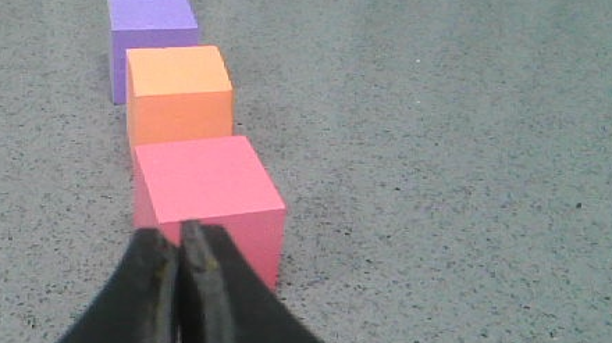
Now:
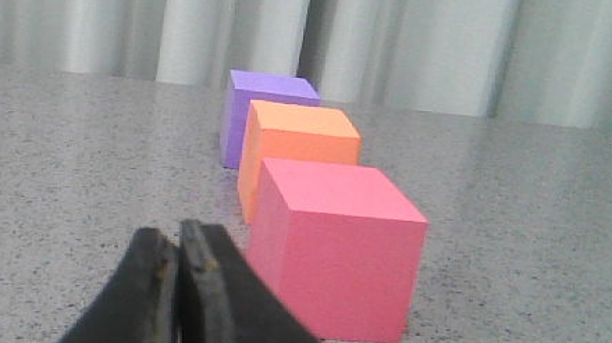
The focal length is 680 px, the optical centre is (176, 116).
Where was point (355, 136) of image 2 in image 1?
[228, 88]
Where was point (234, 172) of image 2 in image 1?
[124, 109]
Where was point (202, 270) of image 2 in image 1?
on the gripper
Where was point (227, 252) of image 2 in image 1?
on the gripper
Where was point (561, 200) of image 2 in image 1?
[431, 80]
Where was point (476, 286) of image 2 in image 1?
[344, 212]
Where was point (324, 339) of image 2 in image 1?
hidden
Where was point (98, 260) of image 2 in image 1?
out of view
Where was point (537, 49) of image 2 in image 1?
out of view
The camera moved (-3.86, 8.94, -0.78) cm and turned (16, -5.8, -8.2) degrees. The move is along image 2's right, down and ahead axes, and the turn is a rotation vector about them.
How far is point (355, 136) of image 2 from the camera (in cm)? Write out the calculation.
Match in image 1: (228, 88)
Lens distortion: small
Corrected for the turn = (228, 88) rotated by (-16, 5.8, 8.2) degrees = (290, 295)
Shift in y = 295 - 136 = 159 px
Pixels from centre = 295 - 116 = 179 px
Depth = (focal length * move down - pixels from centre * move ahead) / shift = (680 * 8.94 - 179 * (-0.78)) / 159 = (6079.2 - (-139.62)) / 159 = 6218.82 / 159 = 39.1 cm
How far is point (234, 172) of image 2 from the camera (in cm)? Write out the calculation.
Match in image 1: (124, 109)
Lens distortion: small
Corrected for the turn = (124, 109) rotated by (-16, 5.8, 8.2) degrees = (180, 300)
Shift in y = 300 - 172 = 128 px
Pixels from centre = 300 - 116 = 184 px
Depth = (focal length * move down - pixels from centre * move ahead) / shift = (680 * 8.94 - 184 * (-0.78)) / 128 = (6079.2 - (-143.52)) / 128 = 6222.72 / 128 = 48.6 cm
